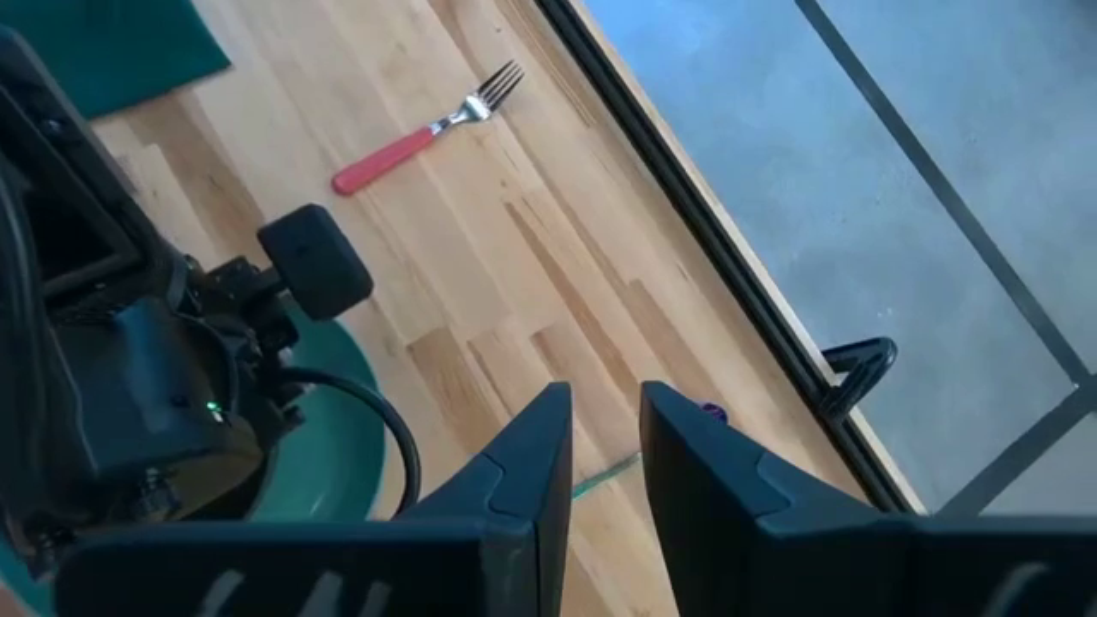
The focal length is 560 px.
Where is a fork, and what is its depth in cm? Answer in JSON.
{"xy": [429, 129], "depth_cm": 50.8}
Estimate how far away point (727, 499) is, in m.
0.066
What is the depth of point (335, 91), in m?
0.502
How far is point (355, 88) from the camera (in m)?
0.507
